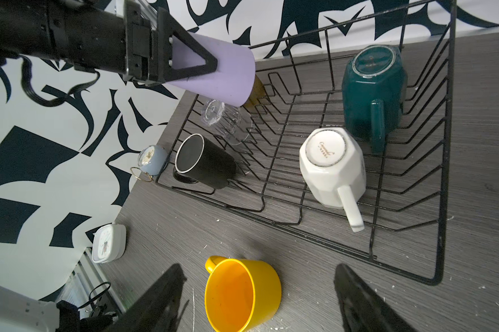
Which way would you flick the lilac tumbler, right or left from the camera's view, to shrink its gap to the dark-green mug @ (374, 81)?
A: left B: right
B
If the gripper shifted slightly left, as seen from its camera, would its distance to the lilac tumbler become smaller or larger?
A: smaller B: larger
A
If this image were a map with north pointing down, which of the yellow mug @ (242, 297) or the dark-green mug @ (374, 81) would lie further north?
A: the yellow mug B: the dark-green mug
A
Sweeping sideways from the photo's centre, which direction gets you to the edge without ever passing the dark-green mug @ (374, 81), left or right?
A: right B: left
B
Of the yellow mug @ (242, 297) and the cream mug @ (333, 170), is the cream mug @ (333, 170) the one that isn't nearer the camera?
A: no B: yes
A
Taking the top-left corner as the origin, which would have the maximum y pixel coordinate, the yellow mug @ (242, 297) or the lilac tumbler?
A: the lilac tumbler B: the yellow mug
B
